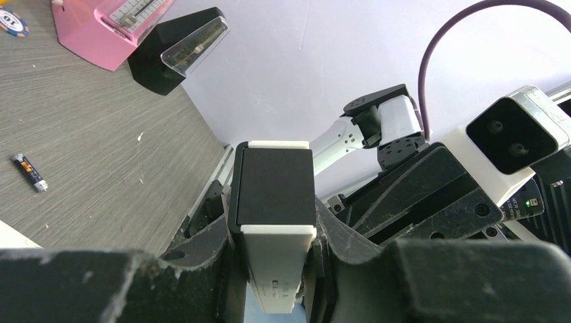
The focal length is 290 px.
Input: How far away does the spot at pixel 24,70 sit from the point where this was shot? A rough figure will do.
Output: Somewhere near 34 centimeters.
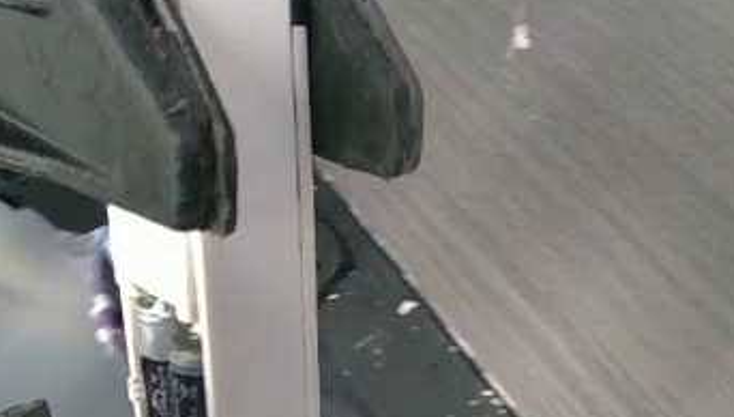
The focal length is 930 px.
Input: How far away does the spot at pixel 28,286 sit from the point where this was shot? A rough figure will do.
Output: Somewhere near 56 centimeters.
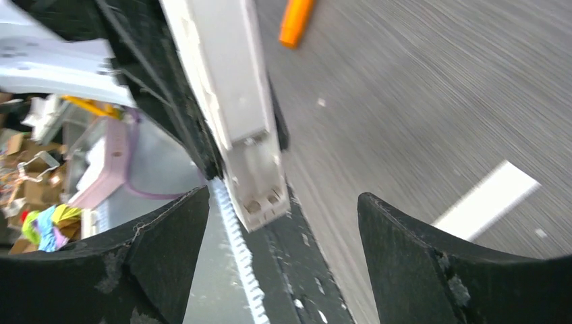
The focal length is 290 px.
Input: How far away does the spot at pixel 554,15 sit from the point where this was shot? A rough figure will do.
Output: Somewhere near 28 centimeters.
